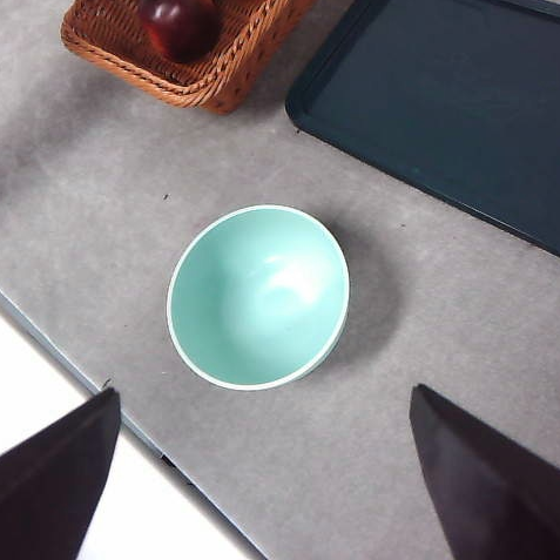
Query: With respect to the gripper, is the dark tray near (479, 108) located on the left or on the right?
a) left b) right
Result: b
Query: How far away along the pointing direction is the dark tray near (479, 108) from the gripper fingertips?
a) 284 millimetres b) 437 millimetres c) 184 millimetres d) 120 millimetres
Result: a
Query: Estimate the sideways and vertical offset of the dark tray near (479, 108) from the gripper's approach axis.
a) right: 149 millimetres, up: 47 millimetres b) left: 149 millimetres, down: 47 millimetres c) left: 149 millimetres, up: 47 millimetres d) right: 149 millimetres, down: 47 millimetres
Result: a
